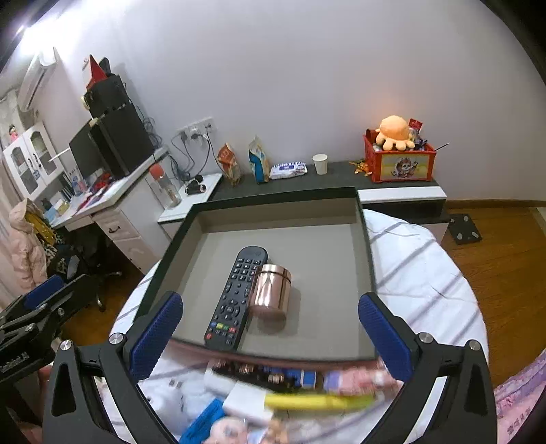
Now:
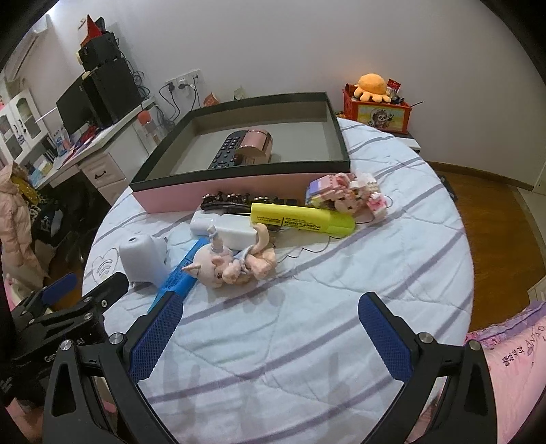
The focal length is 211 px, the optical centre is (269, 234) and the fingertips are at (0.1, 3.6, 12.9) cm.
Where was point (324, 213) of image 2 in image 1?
[340, 402]
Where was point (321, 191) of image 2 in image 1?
[340, 388]
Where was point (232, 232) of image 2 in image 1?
[247, 414]
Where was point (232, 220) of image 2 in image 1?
[246, 397]
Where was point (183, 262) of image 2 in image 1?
[200, 420]
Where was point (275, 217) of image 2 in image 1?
[289, 406]
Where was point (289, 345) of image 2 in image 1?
out of view
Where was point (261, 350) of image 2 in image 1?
out of view
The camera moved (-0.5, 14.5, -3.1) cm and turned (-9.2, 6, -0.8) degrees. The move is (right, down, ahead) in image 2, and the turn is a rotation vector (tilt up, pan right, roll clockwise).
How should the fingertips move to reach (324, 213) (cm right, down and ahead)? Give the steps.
Match in image 1: (340, 402)
Lens distortion: too large to triangulate
Estimated depth ~ 19.2 cm
Right of the camera ~ 5.2 cm
Down from the camera ~ -2.0 cm
Offset = (right, down, depth) - fingertips = (5.2, -2.0, 19.2) - (0.1, 3.6, 12.9) = (5.1, -5.6, 6.3) cm
Between the fingers? no
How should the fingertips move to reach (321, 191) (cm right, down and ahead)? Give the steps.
Match in image 1: (340, 388)
Lens distortion: too large to triangulate
Estimated depth ~ 18.7 cm
Right of the camera ~ 4.9 cm
Down from the camera ~ -3.9 cm
Offset = (right, down, depth) - fingertips = (4.9, -3.9, 18.7) - (0.1, 3.6, 12.9) = (4.8, -7.5, 5.8) cm
Between the fingers? no
